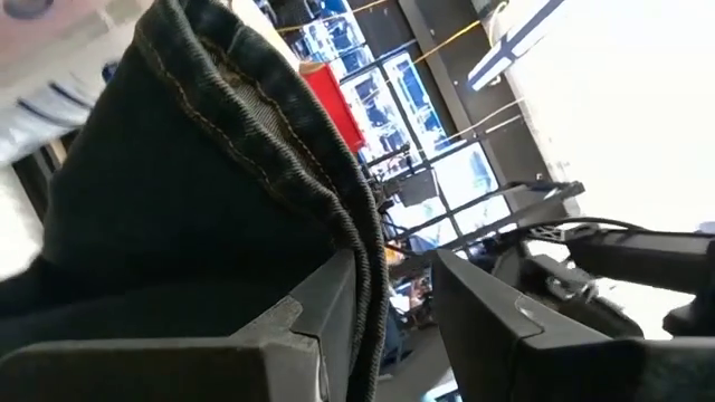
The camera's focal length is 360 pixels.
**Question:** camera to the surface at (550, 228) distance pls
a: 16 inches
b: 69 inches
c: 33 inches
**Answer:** a: 16 inches

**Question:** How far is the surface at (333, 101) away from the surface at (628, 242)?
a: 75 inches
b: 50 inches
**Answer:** b: 50 inches

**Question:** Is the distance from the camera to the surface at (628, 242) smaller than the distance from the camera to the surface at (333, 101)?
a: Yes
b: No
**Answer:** a: Yes

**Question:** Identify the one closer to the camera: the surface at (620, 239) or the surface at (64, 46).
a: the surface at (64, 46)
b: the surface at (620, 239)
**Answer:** a: the surface at (64, 46)

